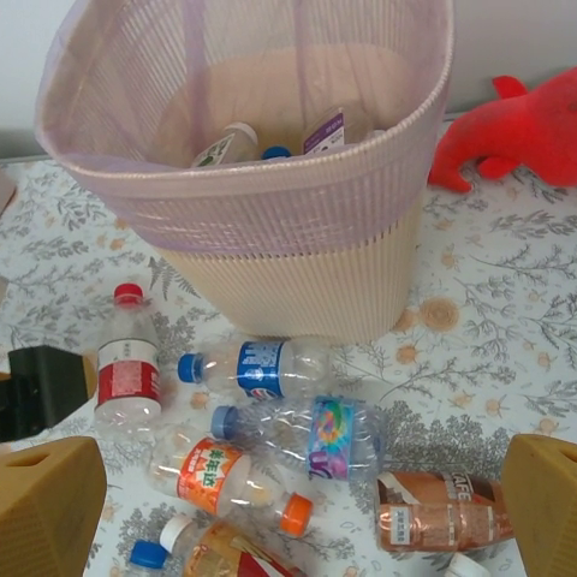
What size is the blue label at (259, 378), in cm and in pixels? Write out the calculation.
Real size ≈ 5.6 cm
Edges: (259, 399), (260, 343)
Apparent size = sqrt((260 - 259)^2 + (399 - 343)^2) = 56 px
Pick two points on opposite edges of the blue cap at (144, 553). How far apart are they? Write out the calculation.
Real size ≈ 2.9 cm
Edges: (132, 551), (165, 558)
Apparent size = sqrt((165 - 132)^2 + (558 - 551)^2) = 34 px
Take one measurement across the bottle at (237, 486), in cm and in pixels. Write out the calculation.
Real size ≈ 15.6 cm
Edges: (154, 449), (309, 518)
Apparent size = sqrt((309 - 154)^2 + (518 - 449)^2) = 170 px
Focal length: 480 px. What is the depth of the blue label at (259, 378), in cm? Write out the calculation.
Distance from the camera = focal length * real size / apparent size = 480 * 5.6 / 56 = 48.0 cm
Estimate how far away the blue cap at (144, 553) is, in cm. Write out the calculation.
Distance from the camera = focal length * real size / apparent size = 480 * 2.9 / 34 = 40.9 cm
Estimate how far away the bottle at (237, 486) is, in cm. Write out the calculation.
Distance from the camera = focal length * real size / apparent size = 480 * 15.6 / 170 = 44.0 cm
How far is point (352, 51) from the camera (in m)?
0.419
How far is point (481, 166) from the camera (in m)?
0.546
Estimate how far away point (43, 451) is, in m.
0.084
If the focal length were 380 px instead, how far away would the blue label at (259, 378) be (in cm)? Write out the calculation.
Distance from the camera = focal length * real size / apparent size = 380 * 5.6 / 56 = 38.0 cm
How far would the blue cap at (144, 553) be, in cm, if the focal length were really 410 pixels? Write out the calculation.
Distance from the camera = focal length * real size / apparent size = 410 * 2.9 / 34 = 35.0 cm
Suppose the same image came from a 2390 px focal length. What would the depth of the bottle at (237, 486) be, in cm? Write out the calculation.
Distance from the camera = focal length * real size / apparent size = 2390 * 15.6 / 170 = 219.3 cm
